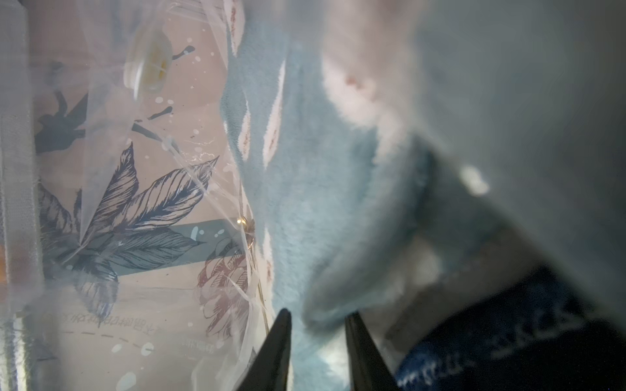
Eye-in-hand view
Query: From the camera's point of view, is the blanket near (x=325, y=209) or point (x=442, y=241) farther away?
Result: the blanket near (x=325, y=209)
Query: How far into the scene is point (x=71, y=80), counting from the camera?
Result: ~0.410m
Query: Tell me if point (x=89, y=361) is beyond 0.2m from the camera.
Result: yep
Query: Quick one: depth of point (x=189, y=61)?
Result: ~0.502m
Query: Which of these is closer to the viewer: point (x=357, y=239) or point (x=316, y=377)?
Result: point (x=357, y=239)
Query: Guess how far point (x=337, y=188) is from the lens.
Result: ~0.079m
